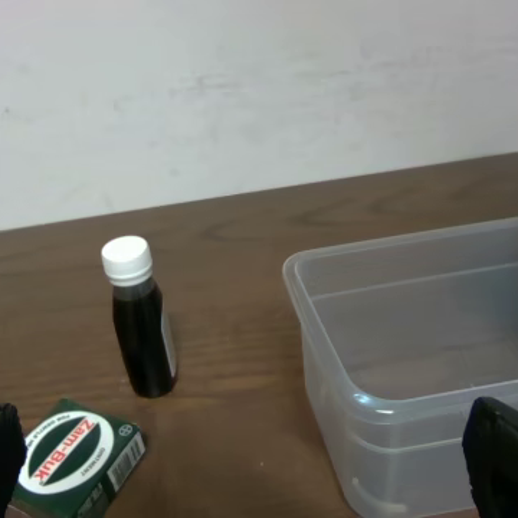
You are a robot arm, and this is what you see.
**Does the white cap at pixel (x=124, y=252) have a width larger than 2 inches? Format: JSON**
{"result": false}

**From the white cap at pixel (x=124, y=252), in which camera directions and by how much does the green Zam-Buk box at pixel (x=87, y=448) lie? Left/right, up/down, forward/back please. [inches] Use signs: + is left and down and forward. Format: JSON**
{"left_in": 0.7, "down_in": 4.6, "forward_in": -0.8}

